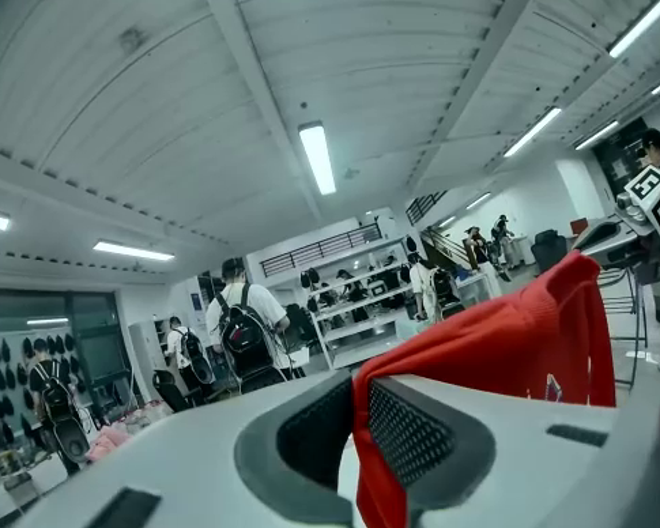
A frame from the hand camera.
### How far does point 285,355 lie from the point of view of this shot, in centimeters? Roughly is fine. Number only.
150

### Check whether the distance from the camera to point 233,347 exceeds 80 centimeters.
Yes.

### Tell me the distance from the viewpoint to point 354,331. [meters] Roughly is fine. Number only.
3.18

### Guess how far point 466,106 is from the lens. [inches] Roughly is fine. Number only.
63

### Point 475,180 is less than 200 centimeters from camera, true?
No.

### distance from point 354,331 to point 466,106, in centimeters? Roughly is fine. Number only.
338

